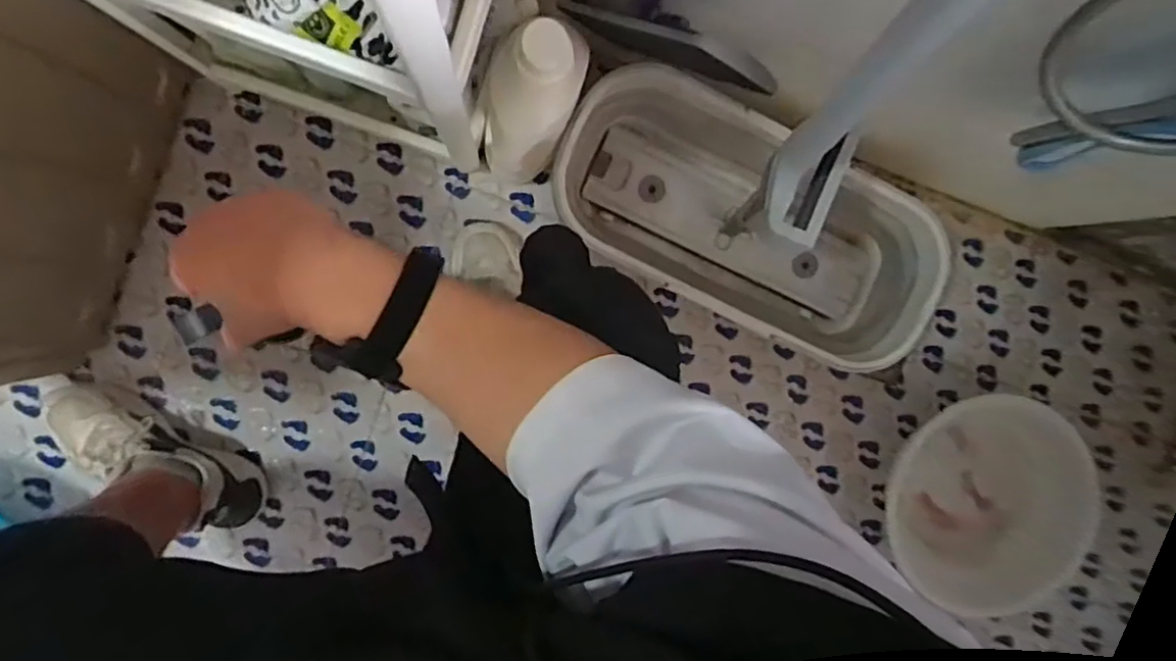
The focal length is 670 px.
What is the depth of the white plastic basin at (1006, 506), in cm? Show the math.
Edge pixels: (993, 394), (993, 618)
Real size ≈ 35.6 cm
Size in the image = 618 − 394 = 224 px
Depth = focal length × real size ÷ size in the image = 670 × 35.6 ÷ 224 = 106.5 cm
